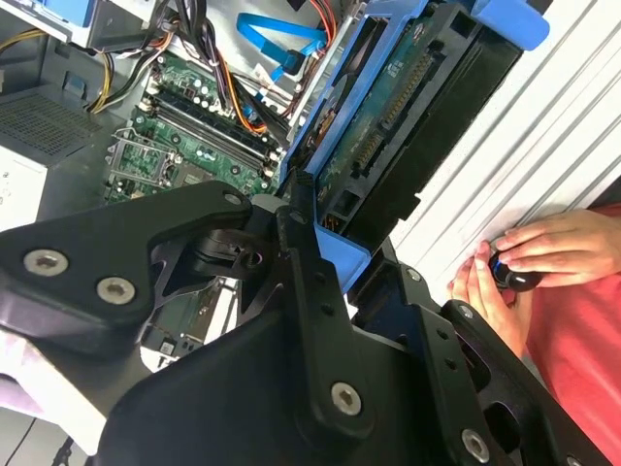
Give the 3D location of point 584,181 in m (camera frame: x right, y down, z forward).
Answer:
(0.344, -0.061, 0.474)

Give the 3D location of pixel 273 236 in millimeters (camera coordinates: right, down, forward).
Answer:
(-11, 2, 117)

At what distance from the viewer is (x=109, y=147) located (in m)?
0.42

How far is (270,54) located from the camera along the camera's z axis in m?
0.24

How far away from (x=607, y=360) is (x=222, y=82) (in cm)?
66.1

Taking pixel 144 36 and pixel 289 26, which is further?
pixel 144 36

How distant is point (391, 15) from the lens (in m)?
0.14

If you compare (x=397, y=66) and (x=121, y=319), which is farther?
(x=397, y=66)

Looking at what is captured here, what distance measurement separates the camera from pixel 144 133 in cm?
43.7

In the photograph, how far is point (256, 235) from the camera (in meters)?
0.12

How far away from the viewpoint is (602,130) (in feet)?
1.46

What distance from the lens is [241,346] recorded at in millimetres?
75

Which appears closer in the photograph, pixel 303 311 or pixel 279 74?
pixel 303 311

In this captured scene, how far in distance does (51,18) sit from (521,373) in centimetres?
32.7

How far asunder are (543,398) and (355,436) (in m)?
0.06

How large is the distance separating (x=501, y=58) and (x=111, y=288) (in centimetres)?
10.9

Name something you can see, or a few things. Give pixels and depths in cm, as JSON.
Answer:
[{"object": "disk", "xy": [388, 126], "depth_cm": 11.9}]

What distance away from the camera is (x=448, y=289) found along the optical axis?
1.804 feet
